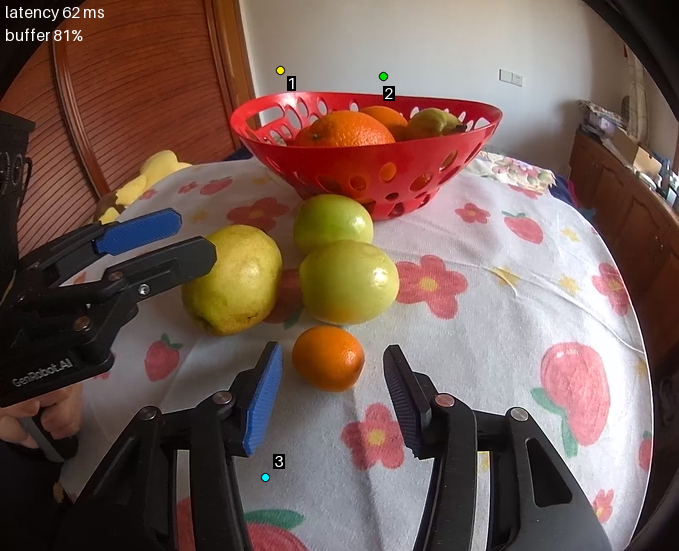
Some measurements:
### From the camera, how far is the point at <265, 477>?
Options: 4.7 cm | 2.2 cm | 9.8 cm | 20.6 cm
9.8 cm

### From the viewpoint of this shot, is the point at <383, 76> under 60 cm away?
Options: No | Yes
No

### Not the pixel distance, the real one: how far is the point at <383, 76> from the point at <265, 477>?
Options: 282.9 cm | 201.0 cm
201.0 cm

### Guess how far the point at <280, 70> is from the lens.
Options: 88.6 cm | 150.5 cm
150.5 cm

